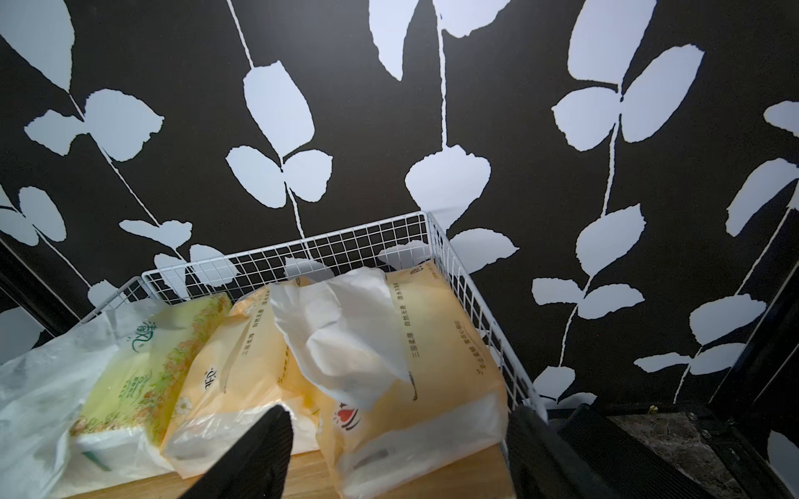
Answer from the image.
- Sideways, where's the pale yellow tissue pack @ 245,376 compared to the fingertips? Roughly is fine.
- 89 millimeters to the left.
- Determine if the end effector, advanced 130 millimeters along its pointing direction, would still be short of the pale yellow tissue pack @ 245,376. (yes/no)
- no
